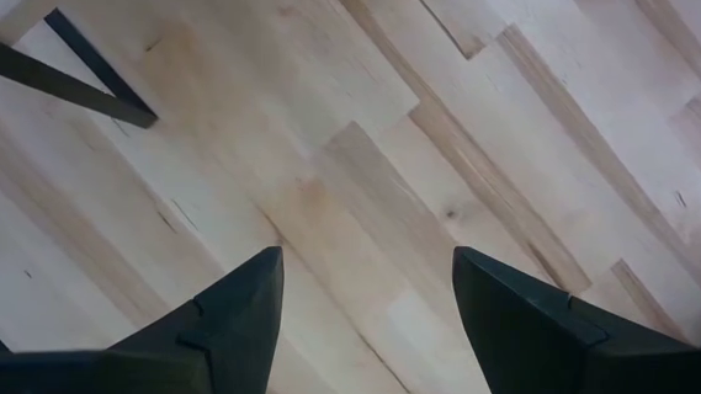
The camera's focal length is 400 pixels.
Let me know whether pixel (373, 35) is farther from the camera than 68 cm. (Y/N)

N

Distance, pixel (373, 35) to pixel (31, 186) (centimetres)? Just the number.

24.9

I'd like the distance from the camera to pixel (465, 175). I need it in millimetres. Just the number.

286

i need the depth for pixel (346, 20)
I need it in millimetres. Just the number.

272

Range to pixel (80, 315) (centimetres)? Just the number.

26.3

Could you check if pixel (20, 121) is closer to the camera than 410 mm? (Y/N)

Y

